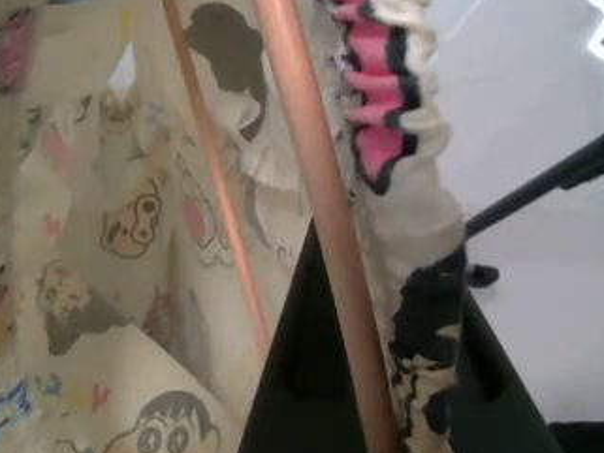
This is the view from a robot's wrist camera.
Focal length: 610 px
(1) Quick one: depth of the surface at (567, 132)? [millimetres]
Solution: 1379 mm
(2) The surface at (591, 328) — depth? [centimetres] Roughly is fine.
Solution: 123 cm
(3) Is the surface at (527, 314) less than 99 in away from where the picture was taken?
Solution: yes
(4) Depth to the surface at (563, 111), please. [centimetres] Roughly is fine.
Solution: 140 cm
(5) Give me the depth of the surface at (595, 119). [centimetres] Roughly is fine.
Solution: 142 cm
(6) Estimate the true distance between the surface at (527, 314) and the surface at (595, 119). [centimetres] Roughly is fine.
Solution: 54 cm
